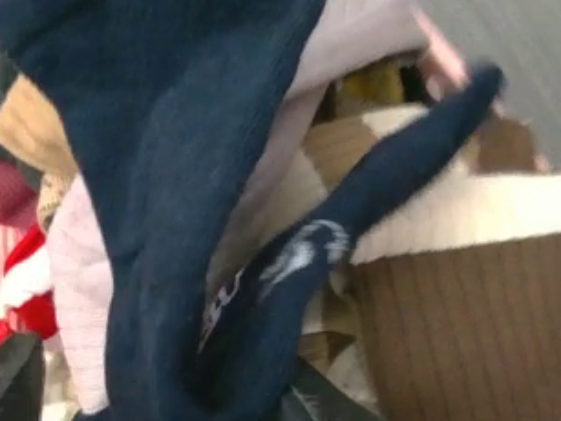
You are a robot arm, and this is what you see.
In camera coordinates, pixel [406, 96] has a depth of 278 mm.
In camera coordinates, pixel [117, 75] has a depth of 131 mm.
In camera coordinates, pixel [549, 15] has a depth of 376 mm.
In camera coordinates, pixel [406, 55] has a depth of 258 mm.
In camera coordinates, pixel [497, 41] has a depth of 373 mm.
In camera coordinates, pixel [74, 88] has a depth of 133 mm.
